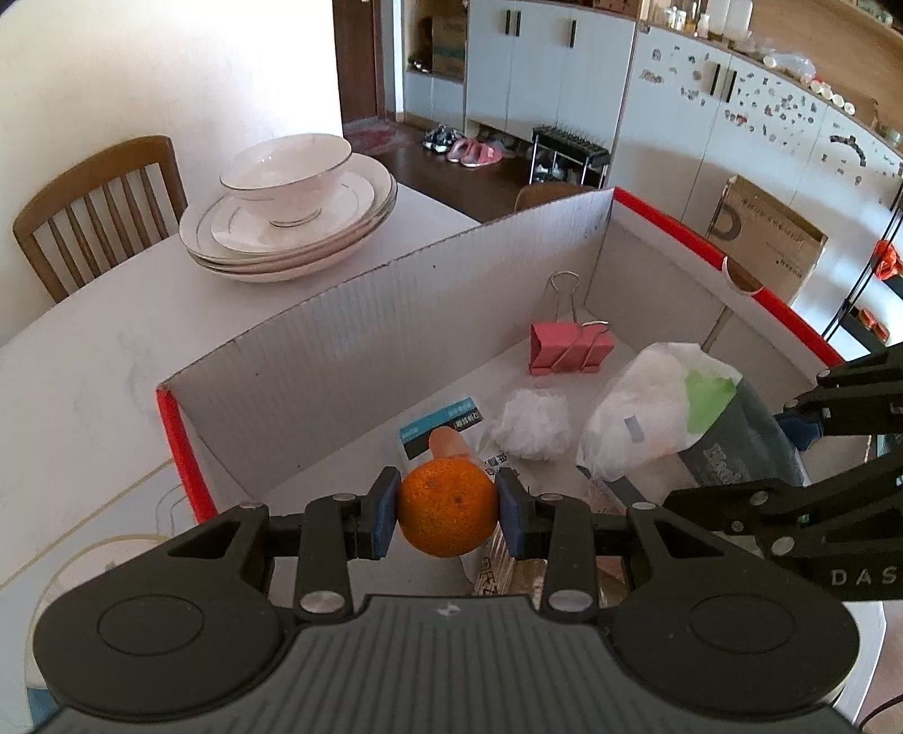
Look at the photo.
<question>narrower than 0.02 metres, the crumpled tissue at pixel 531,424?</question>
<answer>No.</answer>
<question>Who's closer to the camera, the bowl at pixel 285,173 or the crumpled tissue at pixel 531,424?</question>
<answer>The crumpled tissue sits closer.</answer>
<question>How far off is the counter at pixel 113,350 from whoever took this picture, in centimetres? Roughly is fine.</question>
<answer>Looks like 29 centimetres.</answer>
